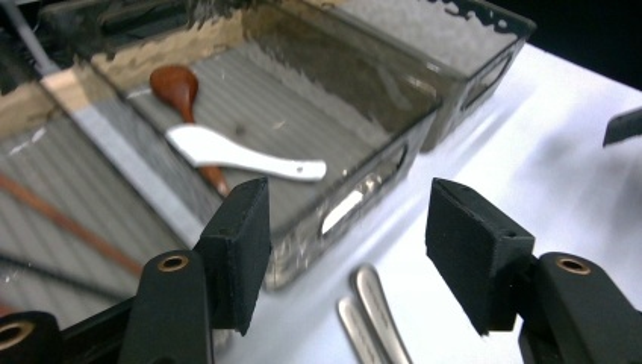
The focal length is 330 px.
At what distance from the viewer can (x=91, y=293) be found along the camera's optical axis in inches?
7.55

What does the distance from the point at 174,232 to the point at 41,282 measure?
0.077m

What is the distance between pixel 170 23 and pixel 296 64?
126mm

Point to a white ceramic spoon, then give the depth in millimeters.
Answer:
[244, 160], 257 millimeters

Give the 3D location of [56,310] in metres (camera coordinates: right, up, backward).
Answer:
(-0.150, -0.073, -0.185)

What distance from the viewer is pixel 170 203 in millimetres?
234

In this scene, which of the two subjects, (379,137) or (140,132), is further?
(379,137)

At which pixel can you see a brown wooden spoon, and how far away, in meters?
[182, 99], 0.291 meters

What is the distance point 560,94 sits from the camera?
37.2 centimetres

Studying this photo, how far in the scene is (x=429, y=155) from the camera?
292 millimetres

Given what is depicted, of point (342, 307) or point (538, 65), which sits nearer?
point (342, 307)

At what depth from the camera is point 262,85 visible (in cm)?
32.9

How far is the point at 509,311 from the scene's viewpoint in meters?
0.073

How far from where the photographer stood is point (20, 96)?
255mm

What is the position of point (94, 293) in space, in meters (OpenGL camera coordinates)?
(-0.133, -0.065, -0.192)

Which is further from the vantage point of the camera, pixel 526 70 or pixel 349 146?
pixel 526 70

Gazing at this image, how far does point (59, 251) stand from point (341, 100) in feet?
0.776

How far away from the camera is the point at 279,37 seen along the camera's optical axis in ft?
0.987

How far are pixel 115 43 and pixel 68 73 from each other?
0.152 feet
